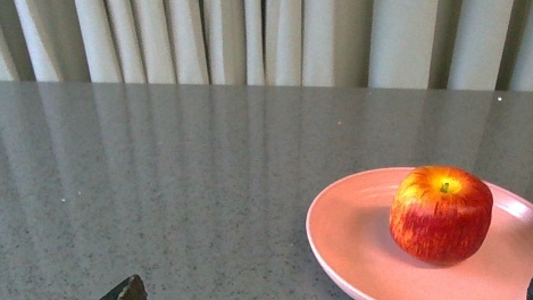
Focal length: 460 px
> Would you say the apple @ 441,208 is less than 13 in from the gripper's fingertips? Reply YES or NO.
YES
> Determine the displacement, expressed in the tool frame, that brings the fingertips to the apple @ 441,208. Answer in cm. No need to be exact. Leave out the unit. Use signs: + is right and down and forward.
9, 9, 18
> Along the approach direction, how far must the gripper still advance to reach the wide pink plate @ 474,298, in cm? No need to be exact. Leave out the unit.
15
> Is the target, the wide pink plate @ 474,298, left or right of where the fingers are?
right
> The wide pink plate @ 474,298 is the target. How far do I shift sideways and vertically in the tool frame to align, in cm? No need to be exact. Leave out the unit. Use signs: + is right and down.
12, 15
